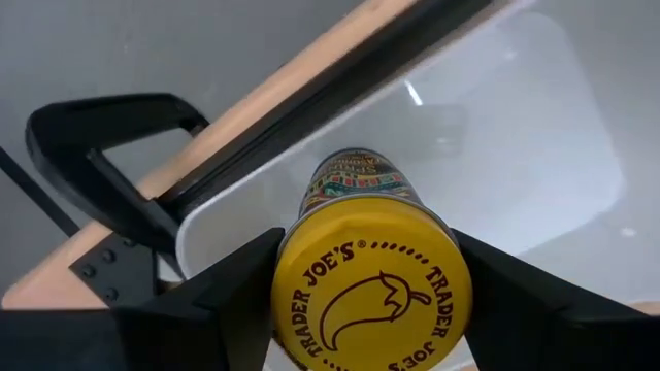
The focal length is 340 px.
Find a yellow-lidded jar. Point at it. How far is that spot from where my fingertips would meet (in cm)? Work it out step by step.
Where the fingertips would meet: at (363, 247), depth ≈ 11.0 cm
Yellow-lidded jar: at (371, 283), depth ≈ 7.6 cm
Forward = object depth - fingertip depth = 7.6 - 11.0 = -3.4 cm
Right of the fingertips ≈ -0.1 cm
Down from the fingertips ≈ 0.3 cm
Distance = sqrt(forward^2 + right^2 + down^2) = sqrt((-3.4)^2 + (-0.1)^2 + 0.3^2) = 3.4 cm
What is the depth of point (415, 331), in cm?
7.9
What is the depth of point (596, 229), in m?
0.188
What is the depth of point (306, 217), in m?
0.082
